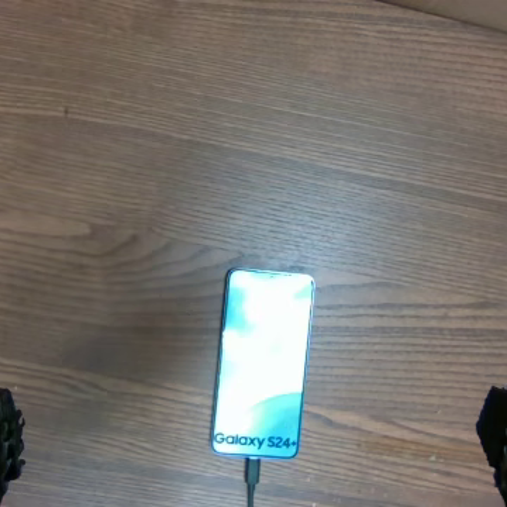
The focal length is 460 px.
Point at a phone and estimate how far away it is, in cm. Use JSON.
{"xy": [268, 302], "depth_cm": 39.2}
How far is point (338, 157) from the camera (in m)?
0.413
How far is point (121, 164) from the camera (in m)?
0.394
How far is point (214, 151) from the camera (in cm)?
40.2
